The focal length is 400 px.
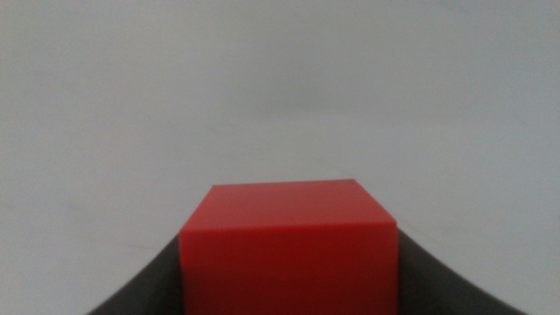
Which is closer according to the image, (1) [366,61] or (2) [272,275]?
(2) [272,275]

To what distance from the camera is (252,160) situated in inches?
8.87

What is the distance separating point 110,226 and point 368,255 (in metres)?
0.17

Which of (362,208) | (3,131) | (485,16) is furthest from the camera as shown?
(485,16)

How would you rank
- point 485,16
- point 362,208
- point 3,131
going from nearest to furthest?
point 362,208 → point 3,131 → point 485,16

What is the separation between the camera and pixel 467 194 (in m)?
0.24

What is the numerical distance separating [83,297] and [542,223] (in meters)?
0.27

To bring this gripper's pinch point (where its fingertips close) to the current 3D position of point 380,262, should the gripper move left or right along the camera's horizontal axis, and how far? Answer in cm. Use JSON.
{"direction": "right", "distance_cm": 1.9}

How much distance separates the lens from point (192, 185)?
8.74 inches

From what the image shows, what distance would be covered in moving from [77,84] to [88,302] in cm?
11.9

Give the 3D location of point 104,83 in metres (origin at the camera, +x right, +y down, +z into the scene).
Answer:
(-0.098, -0.041, 0.217)

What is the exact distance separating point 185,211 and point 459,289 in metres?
0.17

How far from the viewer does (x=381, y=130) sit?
0.762ft

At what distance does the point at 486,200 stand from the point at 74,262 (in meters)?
0.24

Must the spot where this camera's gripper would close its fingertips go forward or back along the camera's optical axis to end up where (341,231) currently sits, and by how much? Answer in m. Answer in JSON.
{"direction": "back", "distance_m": 0.024}

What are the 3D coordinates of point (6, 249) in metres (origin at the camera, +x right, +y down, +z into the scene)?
(-0.149, 0.048, 0.212)

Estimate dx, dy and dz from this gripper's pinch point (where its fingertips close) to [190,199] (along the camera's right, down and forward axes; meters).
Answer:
(-0.056, -0.006, 0.103)

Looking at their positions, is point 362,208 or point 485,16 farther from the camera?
point 485,16

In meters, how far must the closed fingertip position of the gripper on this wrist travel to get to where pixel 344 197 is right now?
0.04

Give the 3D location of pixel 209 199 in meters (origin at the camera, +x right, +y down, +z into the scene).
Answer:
(-0.028, 0.015, 0.146)

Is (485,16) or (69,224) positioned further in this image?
(485,16)

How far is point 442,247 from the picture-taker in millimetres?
237

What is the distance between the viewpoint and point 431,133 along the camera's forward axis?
23.6cm

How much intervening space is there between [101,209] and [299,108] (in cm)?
12.3

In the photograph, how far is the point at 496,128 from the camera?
240 mm

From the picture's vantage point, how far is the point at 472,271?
239mm

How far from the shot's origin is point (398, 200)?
23.4 centimetres
